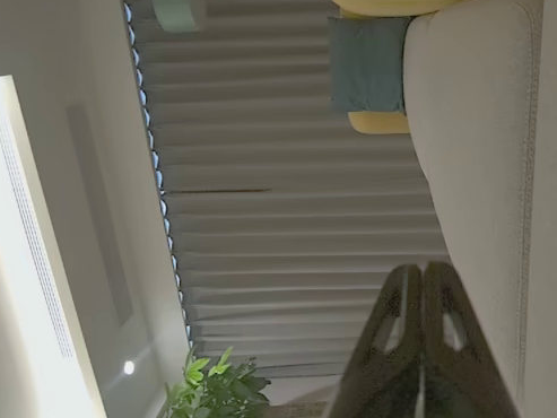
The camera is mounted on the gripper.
- Let me know the depth of the spot at (277, 37).
- I'd say 3.76 metres.
- What's the camera's distance to the spot at (305, 163)?
- 3.99 metres.
- Depth to the spot at (170, 301), please.
- 4.49 metres, roughly.
- Can you measure the spot at (172, 262) to the spot at (147, 353)?
- 0.76 metres
